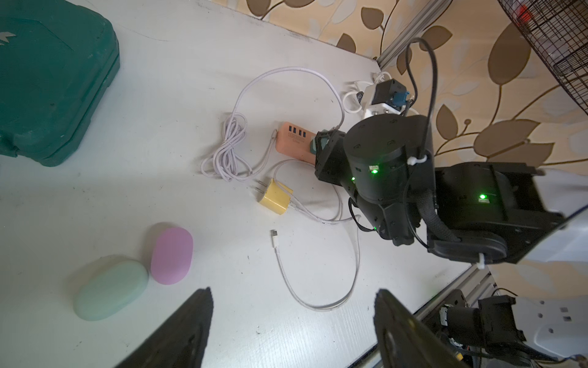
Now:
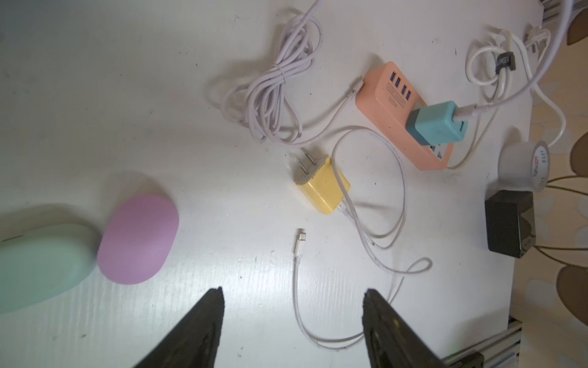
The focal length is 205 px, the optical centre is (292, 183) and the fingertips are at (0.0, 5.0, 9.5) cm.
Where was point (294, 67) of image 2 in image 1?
[235, 138]
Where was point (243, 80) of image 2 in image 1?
[209, 155]
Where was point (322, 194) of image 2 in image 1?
[276, 201]
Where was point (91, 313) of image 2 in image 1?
[152, 309]
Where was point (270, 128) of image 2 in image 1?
[232, 173]
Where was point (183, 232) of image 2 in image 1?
[197, 251]
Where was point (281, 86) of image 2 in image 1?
[231, 150]
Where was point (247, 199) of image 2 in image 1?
[231, 220]
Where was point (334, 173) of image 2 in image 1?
[278, 185]
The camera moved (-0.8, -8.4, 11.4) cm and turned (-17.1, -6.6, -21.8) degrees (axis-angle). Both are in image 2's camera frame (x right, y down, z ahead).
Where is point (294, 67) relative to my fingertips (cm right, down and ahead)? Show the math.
Match in image 1: (235, 138)
Lens distortion: small, but non-square pixels can throw off triangulation
Estimated depth ~ 19.6 cm
Right of the camera ~ 0.2 cm
Down from the camera ~ -10.4 cm
From the fingertips = (right, down, depth) - fingertips = (0.2, -10.4, 19.6) - (0.0, 5.0, 9.5) = (0.2, -15.4, 10.1) cm
Between the fingers? no
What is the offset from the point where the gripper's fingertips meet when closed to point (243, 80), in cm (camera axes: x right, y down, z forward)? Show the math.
Match in image 1: (209, 155)
Lens distortion: small, but non-square pixels can throw off triangulation
Estimated depth ~ 18.9 cm
Right of the camera ~ -4.6 cm
Down from the camera ~ -8.9 cm
From the fingertips = (right, down, depth) - fingertips = (-4.6, -8.9, 18.9) - (0.0, 5.0, 9.5) = (-4.6, -13.9, 9.4) cm
Between the fingers? no
